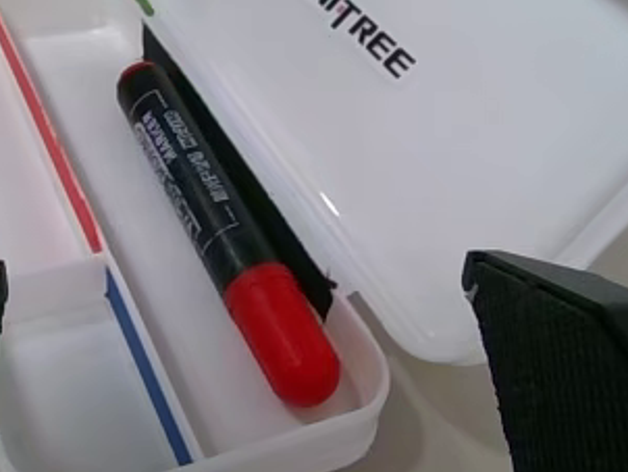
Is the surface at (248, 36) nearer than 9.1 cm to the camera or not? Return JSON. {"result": false}
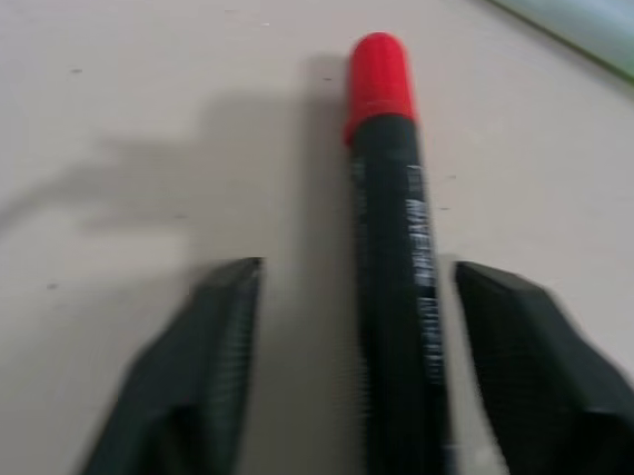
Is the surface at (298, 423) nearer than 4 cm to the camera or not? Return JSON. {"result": false}
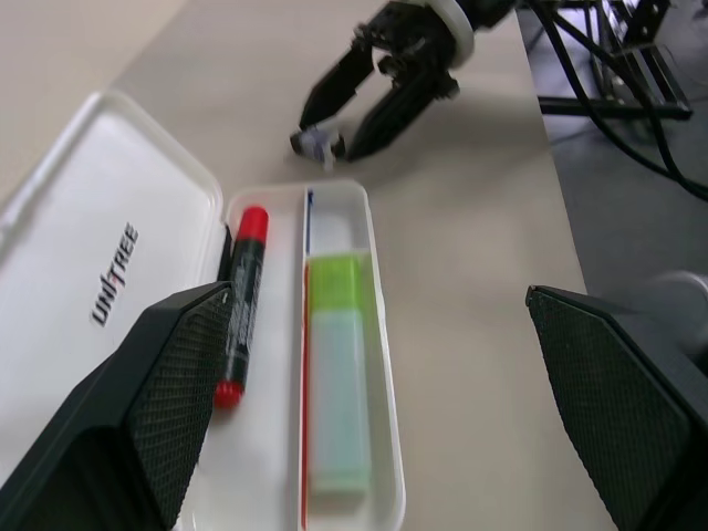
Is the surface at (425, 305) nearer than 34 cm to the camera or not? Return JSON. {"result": true}
